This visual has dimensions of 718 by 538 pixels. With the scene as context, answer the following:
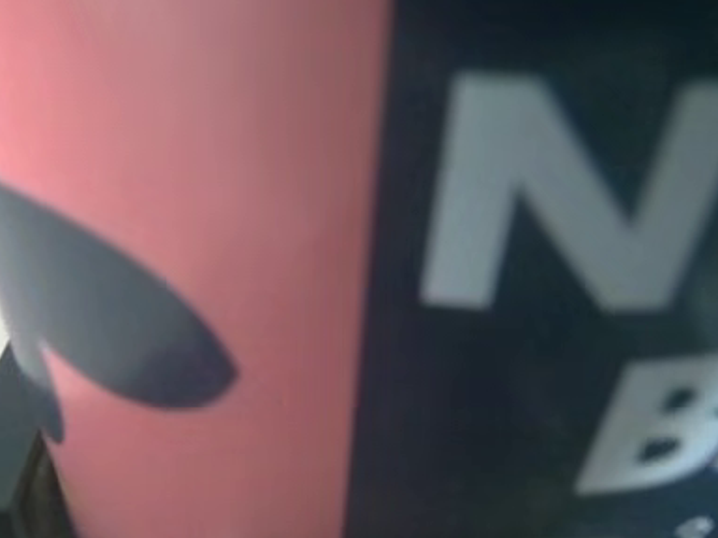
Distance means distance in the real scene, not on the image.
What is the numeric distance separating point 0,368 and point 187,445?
0.99 inches

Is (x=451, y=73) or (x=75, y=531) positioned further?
(x=75, y=531)

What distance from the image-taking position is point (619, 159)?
0.04 metres

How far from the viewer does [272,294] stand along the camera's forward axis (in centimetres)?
4.7

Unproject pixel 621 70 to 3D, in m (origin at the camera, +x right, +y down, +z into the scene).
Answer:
(0.014, -0.011, 0.040)

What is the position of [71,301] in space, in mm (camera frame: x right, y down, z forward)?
(-21, 2, 53)

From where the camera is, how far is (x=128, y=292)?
0.05 m

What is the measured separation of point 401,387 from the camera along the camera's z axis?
1.97 inches

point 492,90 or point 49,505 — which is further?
point 49,505

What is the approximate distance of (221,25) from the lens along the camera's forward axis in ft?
0.13

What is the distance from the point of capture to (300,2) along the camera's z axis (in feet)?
0.12

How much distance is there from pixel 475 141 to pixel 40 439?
0.148 ft

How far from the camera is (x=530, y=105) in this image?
0.04 meters

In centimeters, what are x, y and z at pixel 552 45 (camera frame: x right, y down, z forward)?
(1.0, -1.2, 3.9)

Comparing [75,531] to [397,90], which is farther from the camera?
[75,531]

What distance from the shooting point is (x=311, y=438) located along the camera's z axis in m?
0.05

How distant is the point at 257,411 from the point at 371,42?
2.7 cm

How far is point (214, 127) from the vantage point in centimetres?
4.2
